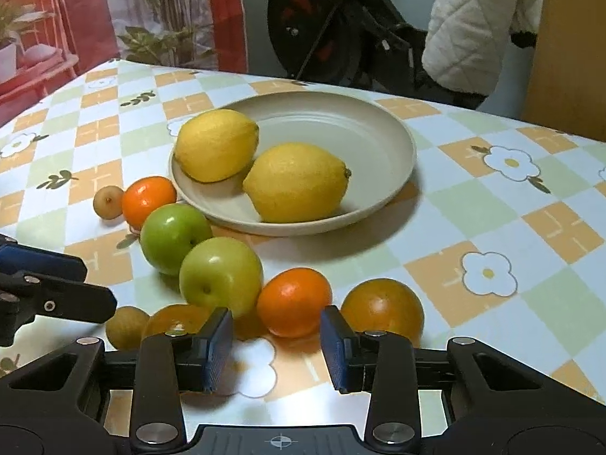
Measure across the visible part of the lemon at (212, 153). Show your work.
Physical size ≈ 5.9 cm
Endpoints: (201, 182), (229, 109)
Size in the image = sqrt((229 - 201)^2 + (182 - 109)^2) = 78 px
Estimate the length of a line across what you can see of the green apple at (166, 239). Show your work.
Physical size ≈ 4.3 cm
Endpoints: (148, 260), (195, 209)
Size in the image = sqrt((195 - 148)^2 + (260 - 209)^2) = 69 px
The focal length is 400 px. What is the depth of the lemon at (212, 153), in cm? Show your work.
Depth = focal length * physical size / size in the image = 400 * 5.9 / 78 = 30.3 cm
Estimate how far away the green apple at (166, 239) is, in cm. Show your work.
Depth = focal length * physical size / size in the image = 400 * 4.3 / 69 = 24.9 cm
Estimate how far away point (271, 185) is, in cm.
24.9
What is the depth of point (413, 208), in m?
0.286
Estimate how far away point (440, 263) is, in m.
0.244
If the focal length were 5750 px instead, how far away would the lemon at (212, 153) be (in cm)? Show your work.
Depth = focal length * physical size / size in the image = 5750 * 5.9 / 78 = 434.9 cm
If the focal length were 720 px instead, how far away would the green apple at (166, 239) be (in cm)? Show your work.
Depth = focal length * physical size / size in the image = 720 * 4.3 / 69 = 44.9 cm
